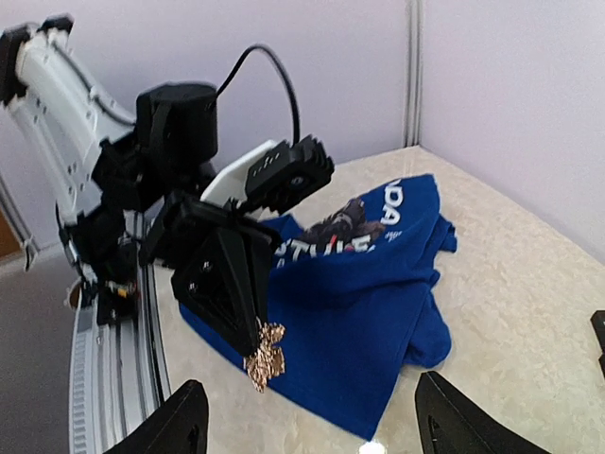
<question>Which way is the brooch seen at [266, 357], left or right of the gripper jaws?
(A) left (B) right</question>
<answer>(A)</answer>
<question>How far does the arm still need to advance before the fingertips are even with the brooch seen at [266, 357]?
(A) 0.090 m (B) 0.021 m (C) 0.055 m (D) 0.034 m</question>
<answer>(C)</answer>
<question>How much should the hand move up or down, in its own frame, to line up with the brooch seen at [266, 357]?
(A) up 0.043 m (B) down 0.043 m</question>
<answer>(B)</answer>
